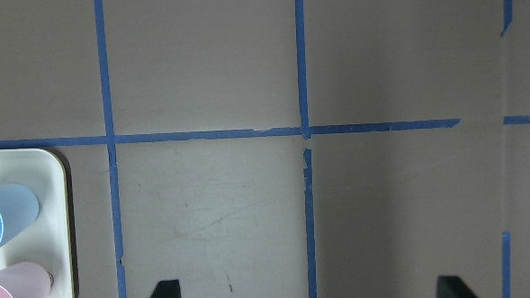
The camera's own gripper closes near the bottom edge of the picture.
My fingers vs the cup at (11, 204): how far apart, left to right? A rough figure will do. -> left 31 centimetres
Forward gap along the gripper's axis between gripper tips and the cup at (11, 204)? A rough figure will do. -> 30 centimetres
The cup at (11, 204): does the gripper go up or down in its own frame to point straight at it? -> down
